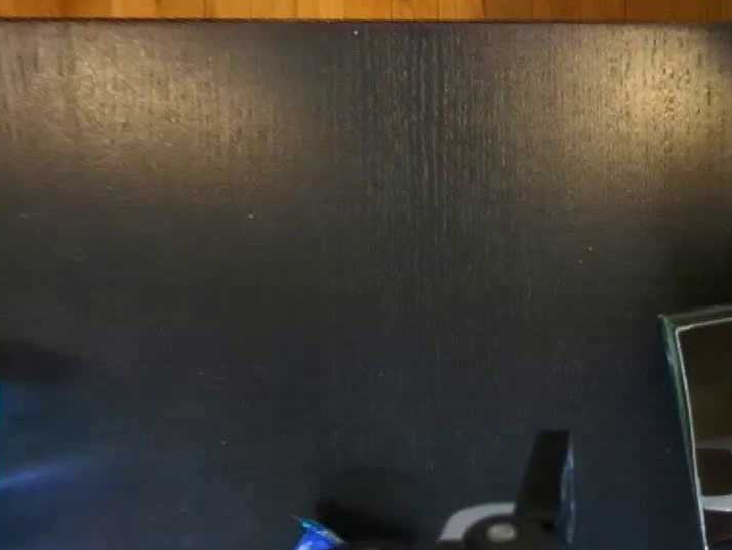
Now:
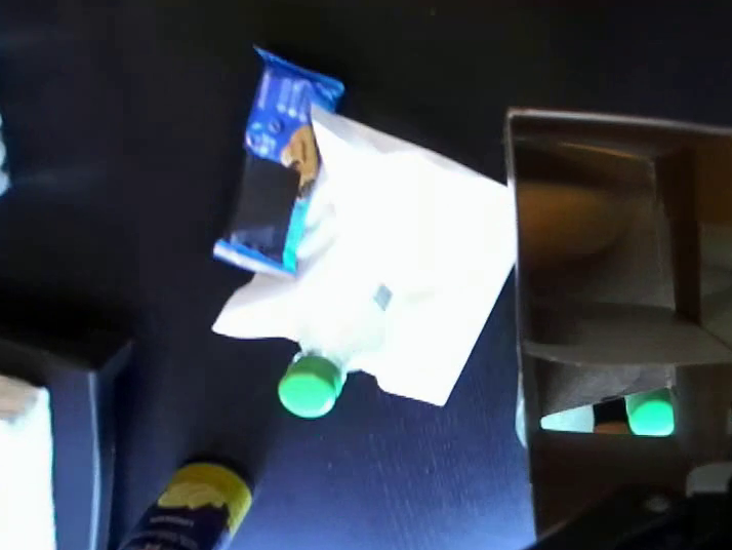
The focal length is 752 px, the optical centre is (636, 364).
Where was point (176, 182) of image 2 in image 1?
out of view
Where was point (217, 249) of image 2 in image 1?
out of view
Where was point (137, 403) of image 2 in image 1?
out of view
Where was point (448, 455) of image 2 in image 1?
out of view
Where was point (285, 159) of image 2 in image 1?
out of view
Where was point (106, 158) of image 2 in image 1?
out of view
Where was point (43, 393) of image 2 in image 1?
out of view
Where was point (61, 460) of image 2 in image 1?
out of view
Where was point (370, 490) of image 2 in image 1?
out of view
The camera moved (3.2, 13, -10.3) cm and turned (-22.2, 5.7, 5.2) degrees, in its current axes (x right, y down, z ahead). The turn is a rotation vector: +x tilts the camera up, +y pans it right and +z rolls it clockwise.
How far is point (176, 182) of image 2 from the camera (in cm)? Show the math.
In image 1: out of view, so can't triangulate
Estimated depth ≈ 46.3 cm
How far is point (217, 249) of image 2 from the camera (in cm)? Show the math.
In image 1: out of view, so can't triangulate
Estimated depth ≈ 47.6 cm
